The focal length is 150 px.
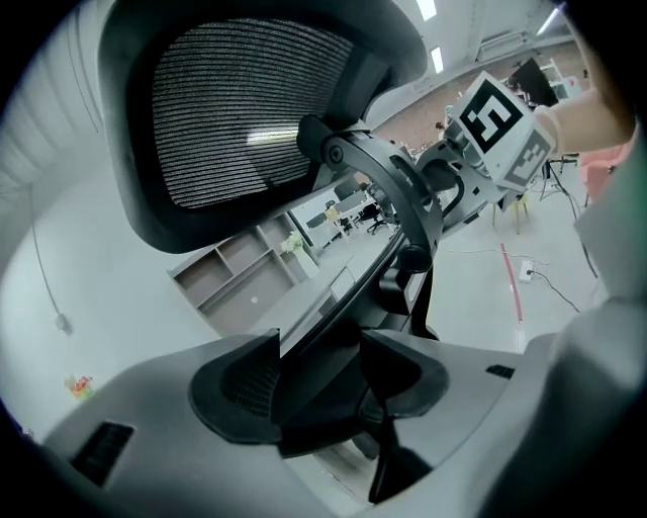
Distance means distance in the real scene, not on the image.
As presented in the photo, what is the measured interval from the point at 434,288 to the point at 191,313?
1.874 m

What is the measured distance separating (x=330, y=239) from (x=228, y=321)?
4066mm

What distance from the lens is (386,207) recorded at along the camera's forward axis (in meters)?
2.058

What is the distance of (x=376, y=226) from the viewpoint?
3.368 m

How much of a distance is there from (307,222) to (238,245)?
357.6cm

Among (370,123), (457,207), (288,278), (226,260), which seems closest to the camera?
(457,207)

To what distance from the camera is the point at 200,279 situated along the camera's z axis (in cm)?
78.5

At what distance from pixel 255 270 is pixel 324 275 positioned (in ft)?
1.574

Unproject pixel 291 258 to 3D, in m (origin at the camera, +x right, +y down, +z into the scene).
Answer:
(-0.232, 0.005, 1.088)

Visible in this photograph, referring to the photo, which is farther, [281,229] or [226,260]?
[281,229]

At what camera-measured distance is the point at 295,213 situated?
4245 mm

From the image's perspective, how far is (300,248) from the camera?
1.053 metres

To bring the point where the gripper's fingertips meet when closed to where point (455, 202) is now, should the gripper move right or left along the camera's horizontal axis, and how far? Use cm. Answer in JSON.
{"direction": "right", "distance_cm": 15.2}

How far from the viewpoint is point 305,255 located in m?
1.070

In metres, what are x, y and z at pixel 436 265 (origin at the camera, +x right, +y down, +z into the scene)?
(1.232, 0.085, 1.452)

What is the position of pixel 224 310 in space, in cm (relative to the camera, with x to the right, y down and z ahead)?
(-64.0, 33.9, 86.0)

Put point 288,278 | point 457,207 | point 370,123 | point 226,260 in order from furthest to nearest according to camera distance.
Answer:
point 370,123 → point 288,278 → point 226,260 → point 457,207

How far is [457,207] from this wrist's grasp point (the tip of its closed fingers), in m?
0.193

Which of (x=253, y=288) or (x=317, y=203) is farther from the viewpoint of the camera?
(x=317, y=203)

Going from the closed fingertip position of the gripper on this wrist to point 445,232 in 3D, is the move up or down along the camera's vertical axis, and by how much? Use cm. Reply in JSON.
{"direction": "up", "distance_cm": 8.6}

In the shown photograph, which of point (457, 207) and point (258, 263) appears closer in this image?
point (457, 207)

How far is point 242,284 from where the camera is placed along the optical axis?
95.0 cm

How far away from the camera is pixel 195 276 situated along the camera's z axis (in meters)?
0.767

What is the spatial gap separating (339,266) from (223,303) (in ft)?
2.622

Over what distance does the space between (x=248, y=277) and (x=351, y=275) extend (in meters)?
0.710

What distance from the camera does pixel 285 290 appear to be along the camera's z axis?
1123 mm

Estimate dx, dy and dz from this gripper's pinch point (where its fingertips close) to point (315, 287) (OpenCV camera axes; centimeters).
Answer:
(-5.7, 13.3, 82.1)
